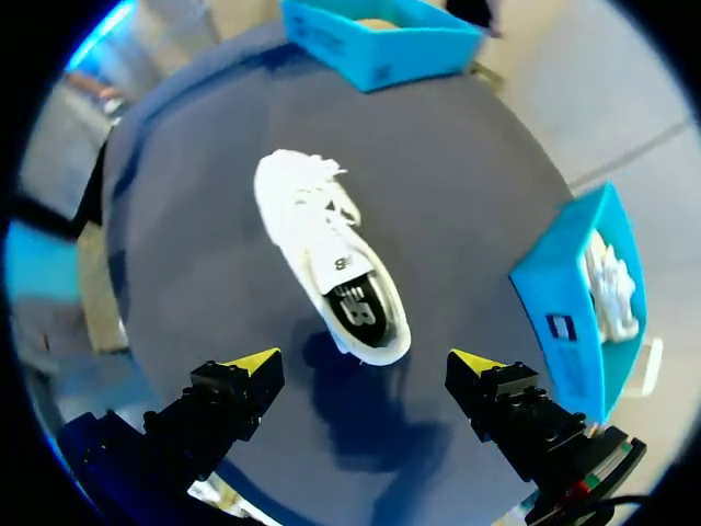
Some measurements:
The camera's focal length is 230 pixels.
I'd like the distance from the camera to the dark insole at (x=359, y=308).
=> Roughly 26.1 centimeters from the viewpoint.
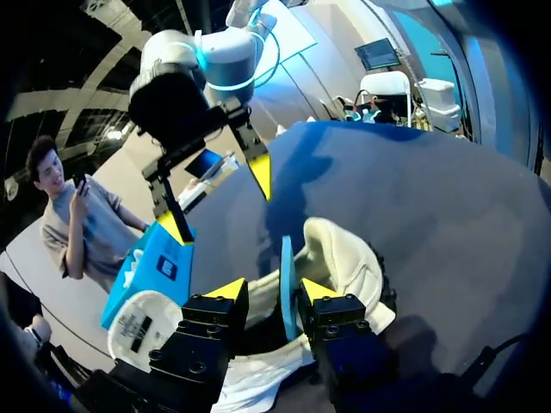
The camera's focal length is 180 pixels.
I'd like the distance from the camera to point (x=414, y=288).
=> Roughly 13.2 centimeters from the viewpoint.
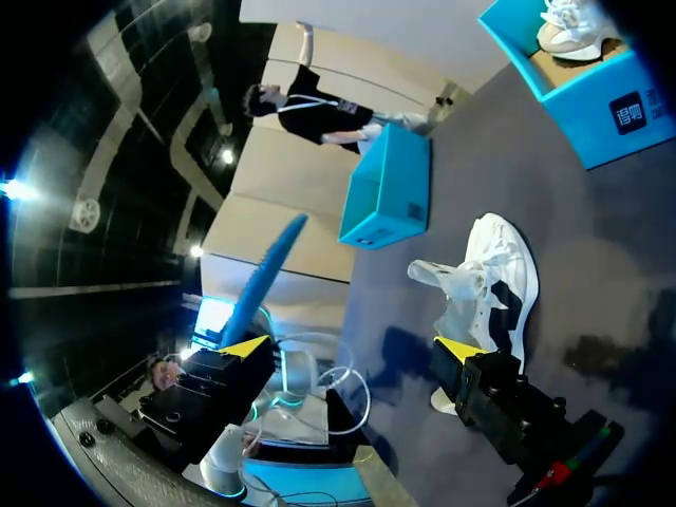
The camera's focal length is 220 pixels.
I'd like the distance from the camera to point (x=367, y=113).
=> Roughly 117.8 centimeters from the viewpoint.
